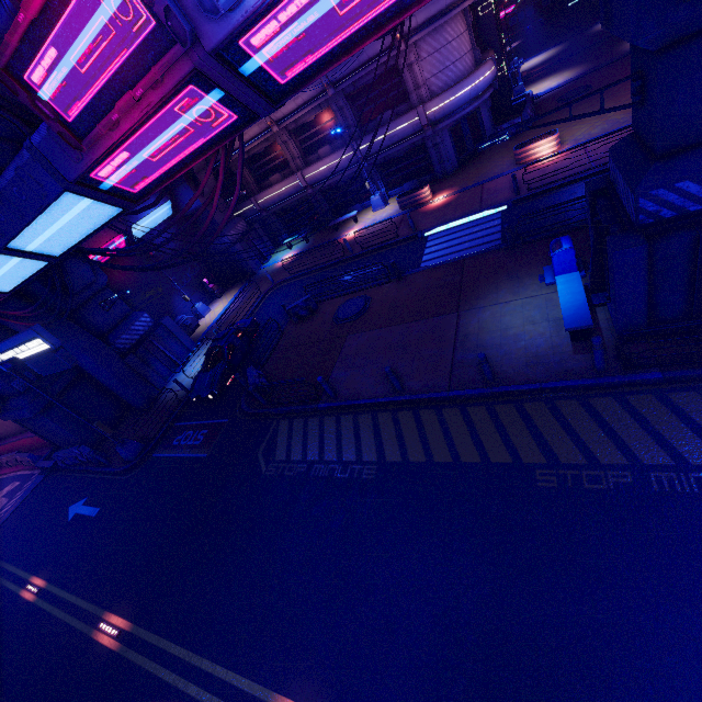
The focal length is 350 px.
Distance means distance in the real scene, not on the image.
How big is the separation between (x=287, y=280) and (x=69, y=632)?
2044cm

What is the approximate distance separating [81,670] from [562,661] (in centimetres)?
1268

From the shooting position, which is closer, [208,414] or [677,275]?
[677,275]

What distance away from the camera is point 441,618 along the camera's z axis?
274 inches

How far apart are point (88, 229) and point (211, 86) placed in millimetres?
6881

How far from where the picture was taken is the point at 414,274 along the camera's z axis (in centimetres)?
1686

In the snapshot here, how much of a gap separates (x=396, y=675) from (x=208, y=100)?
37.0ft

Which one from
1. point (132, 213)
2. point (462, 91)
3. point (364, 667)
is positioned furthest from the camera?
point (462, 91)

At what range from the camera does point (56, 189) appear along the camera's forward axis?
828 cm

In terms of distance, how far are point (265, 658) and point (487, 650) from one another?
16.3 feet

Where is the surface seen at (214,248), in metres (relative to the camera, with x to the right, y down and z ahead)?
(-11.61, -8.72, 29.84)

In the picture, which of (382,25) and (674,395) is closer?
(382,25)

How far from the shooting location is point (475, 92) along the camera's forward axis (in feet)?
70.3

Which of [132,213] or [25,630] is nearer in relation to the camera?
[132,213]

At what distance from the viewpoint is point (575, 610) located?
6133mm

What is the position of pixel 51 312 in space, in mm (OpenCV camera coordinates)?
(-15825, -2054, 18516)

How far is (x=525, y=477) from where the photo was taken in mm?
8078

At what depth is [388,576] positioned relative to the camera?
797cm

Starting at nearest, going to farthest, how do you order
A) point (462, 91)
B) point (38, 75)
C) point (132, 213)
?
point (38, 75), point (132, 213), point (462, 91)

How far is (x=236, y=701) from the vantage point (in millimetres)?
7641

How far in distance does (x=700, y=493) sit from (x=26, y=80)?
14.1 metres

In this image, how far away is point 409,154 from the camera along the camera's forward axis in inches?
976

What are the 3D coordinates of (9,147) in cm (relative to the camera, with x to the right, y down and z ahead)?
(-784, -467, 805)
